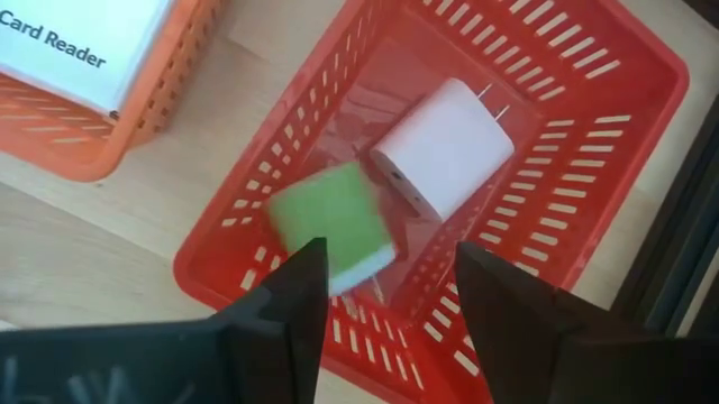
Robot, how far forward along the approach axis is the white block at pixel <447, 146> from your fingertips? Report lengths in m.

approx. 0.047 m

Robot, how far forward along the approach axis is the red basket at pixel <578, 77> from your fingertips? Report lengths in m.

approx. 0.067 m

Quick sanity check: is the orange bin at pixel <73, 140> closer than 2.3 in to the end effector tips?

no

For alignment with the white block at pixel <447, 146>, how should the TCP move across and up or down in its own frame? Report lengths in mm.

right: 24 mm, then up: 24 mm

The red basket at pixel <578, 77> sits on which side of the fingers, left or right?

right

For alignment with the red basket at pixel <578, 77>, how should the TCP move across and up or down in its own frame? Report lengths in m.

right: 0.083 m, then up: 0.050 m

